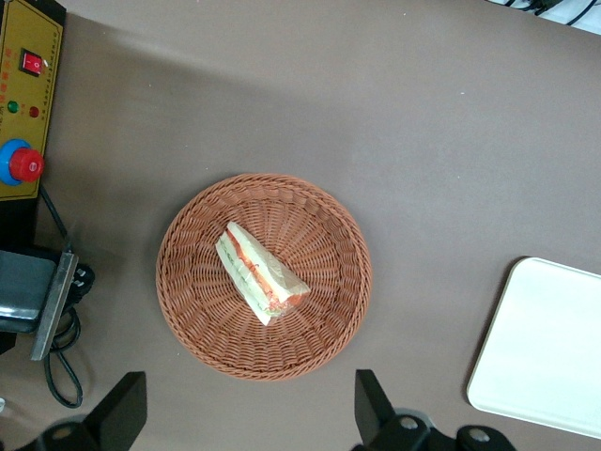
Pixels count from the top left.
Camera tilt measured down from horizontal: 82°
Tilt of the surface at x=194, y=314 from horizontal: 55°
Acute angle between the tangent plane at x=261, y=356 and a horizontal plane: 43°
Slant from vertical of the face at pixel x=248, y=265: 50°
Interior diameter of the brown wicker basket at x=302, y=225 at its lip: 0.273 m
